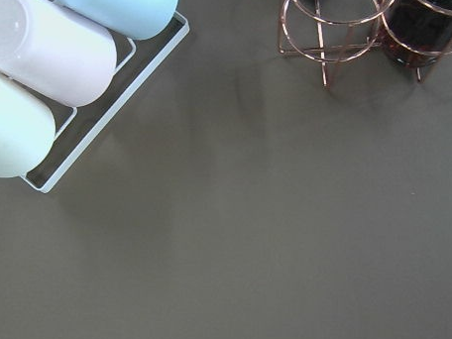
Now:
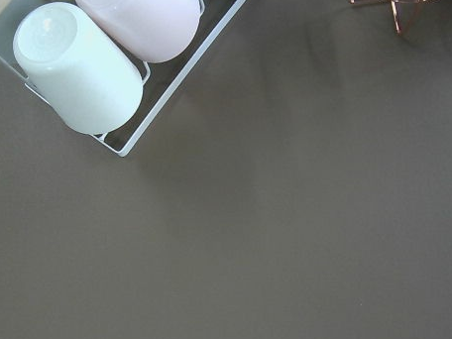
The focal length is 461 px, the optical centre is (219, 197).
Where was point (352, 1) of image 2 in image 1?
[282, 51]
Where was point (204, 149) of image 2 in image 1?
[126, 190]
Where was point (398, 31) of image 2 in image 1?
[326, 85]
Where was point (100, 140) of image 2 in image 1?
[21, 176]
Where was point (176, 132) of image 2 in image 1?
[100, 171]
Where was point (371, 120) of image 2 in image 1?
[291, 172]
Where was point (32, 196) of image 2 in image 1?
out of view
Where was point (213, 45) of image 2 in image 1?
[144, 85]
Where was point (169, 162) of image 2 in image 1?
[90, 201]
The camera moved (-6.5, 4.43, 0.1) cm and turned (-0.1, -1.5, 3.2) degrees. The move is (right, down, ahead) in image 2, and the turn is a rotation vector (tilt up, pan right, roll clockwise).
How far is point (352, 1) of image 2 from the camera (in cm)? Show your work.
Same point in image 1: (282, 51)
Lens distortion: small
Corrected for the turn = (282, 51) rotated by (0.1, 1.5, -3.2) degrees = (286, 46)
Parallax in x = 286 - 352 = -66 px
Pixels from centre = 286 - 219 = 67 px
Depth = (focal length * move right - pixels from centre * move ahead) / parallax = (461 * (-6.5) - 67 * 0.1) / (-66) = (-2996.5 - 6.7) / (-66) = -3003.2 / (-66) = 45.5 cm
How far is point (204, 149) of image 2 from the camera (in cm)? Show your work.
Same point in image 1: (126, 190)
Lens distortion: small
Corrected for the turn = (126, 190) rotated by (0.1, 1.5, -3.2) degrees = (138, 194)
Parallax in x = 138 - 204 = -66 px
Pixels from centre = 138 - 219 = -81 px
Depth = (focal length * move right - pixels from centre * move ahead) / parallax = (461 * (-6.5) - (-81) * 0.1) / (-66) = (-2996.5 - (-8.1)) / (-66) = -2988.4 / (-66) = 45.3 cm
